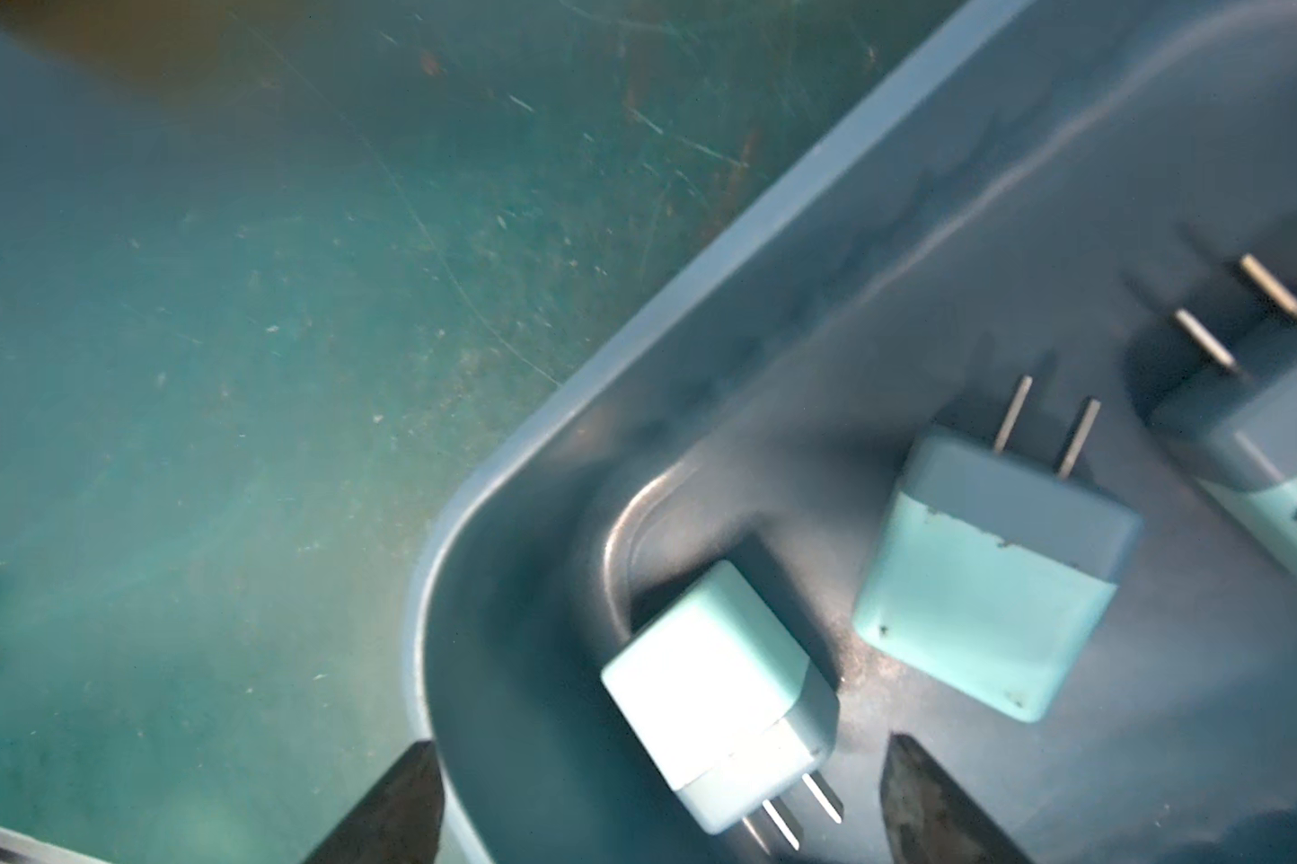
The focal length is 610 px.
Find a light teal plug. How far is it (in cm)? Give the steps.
Location: (730, 706)
Endpoints: (666, 781), (811, 664)
Size in pixels = √((811 − 666)² + (781 − 664)²) = 186 px
True size ≈ 4.5 cm
Depth = focal length × true size / size in pixels = 610 × 4.5 / 186 = 14.8 cm
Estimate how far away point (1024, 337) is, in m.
0.141
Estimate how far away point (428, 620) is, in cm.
12.6
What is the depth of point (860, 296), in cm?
15.0
